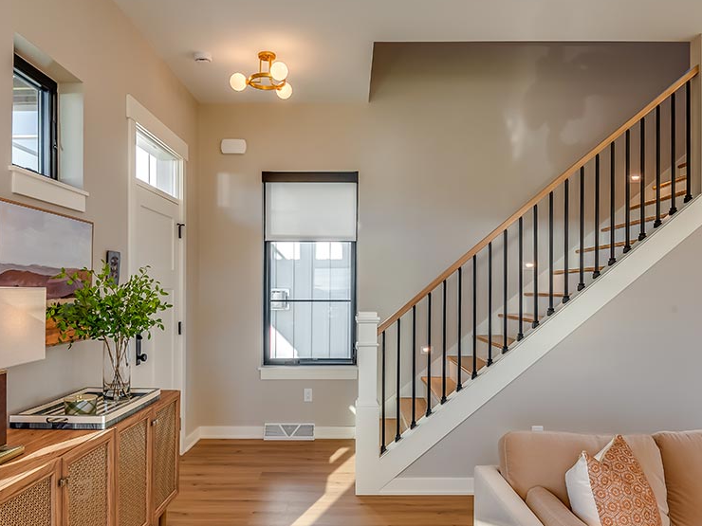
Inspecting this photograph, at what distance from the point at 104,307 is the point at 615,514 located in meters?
2.08

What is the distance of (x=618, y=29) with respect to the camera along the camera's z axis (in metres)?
3.58

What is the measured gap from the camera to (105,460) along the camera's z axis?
6.69 ft

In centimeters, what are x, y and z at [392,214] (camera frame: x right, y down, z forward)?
(35, -42, 476)

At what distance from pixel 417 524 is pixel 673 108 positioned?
299 cm

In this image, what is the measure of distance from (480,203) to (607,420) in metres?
2.02

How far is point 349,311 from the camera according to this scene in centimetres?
485

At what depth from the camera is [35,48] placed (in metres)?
2.29

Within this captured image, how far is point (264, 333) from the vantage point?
4792mm

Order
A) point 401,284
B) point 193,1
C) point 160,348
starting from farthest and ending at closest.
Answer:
point 401,284 → point 160,348 → point 193,1

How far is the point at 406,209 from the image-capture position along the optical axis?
4.77m

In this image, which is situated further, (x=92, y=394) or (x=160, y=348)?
(x=160, y=348)

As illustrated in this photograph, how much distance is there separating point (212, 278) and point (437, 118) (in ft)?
7.87

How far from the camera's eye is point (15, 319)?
5.50ft

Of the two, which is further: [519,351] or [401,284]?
[401,284]

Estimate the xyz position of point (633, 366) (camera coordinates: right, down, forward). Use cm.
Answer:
(180, 66, 355)

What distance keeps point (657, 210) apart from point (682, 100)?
43.9 inches

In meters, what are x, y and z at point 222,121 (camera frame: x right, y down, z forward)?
(-1.13, -1.24, 4.80)

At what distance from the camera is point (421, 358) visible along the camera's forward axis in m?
4.70

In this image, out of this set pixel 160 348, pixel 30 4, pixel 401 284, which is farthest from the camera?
pixel 401 284

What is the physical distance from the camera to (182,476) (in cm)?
381

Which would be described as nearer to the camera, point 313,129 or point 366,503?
point 366,503

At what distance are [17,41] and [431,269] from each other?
3397 millimetres
